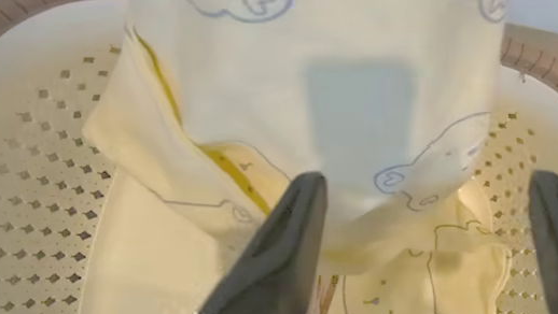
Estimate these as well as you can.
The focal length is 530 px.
<question>Estimate the distance between the camera and point column 451, row 134.</question>
<answer>0.184 m.</answer>
<question>I need to know: is point column 273, row 271 over 0.1 m from the camera?</question>
<answer>No.</answer>
<question>Which would the camera see as farther away: point column 276, row 10 or point column 214, row 188?</question>
<answer>Point column 214, row 188.</answer>
<question>Point column 430, row 69 — depth?</question>
<answer>0.150 m.</answer>
